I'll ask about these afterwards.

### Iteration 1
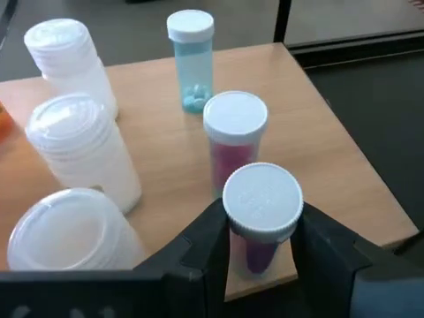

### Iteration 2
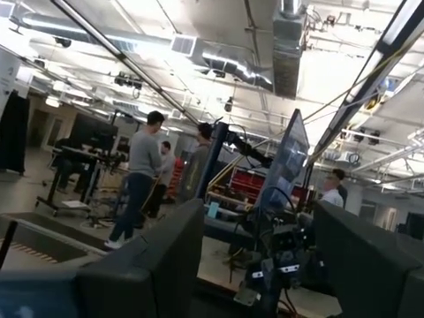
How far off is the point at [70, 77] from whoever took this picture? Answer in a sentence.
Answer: I'd say 512.5 centimeters.
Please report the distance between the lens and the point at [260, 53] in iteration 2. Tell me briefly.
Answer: Roughly 355.6 centimeters.
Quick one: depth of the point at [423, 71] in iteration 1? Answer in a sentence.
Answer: Its depth is about 30.1 centimeters.
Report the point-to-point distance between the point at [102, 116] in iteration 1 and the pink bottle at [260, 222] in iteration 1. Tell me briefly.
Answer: Roughly 7.6 centimeters.
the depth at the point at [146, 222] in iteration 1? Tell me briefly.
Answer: 15.5 centimeters or so.
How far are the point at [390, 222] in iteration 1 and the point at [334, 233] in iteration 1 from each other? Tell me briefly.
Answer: About 10.2 centimeters apart.
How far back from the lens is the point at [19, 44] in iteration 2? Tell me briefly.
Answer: 451.6 centimeters, roughly.
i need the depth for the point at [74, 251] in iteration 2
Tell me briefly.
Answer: 266.7 centimeters from the camera.
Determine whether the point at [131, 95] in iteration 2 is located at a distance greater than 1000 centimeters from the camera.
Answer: no
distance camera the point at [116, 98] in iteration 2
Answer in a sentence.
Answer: I'd estimate 516.0 centimeters.
